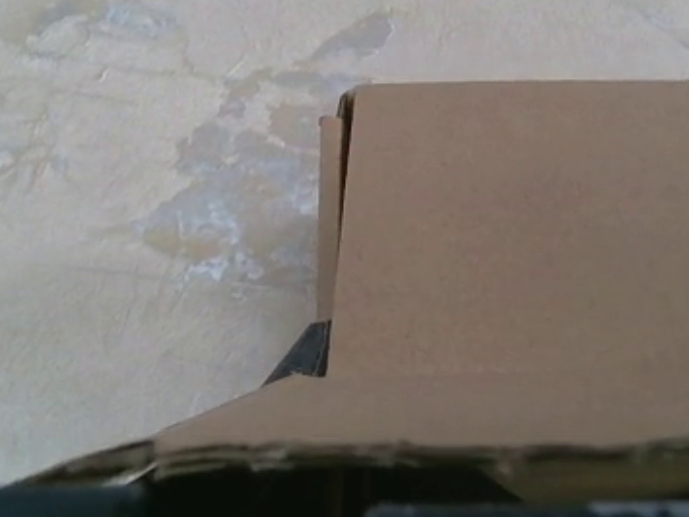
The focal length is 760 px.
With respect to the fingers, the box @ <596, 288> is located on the right.
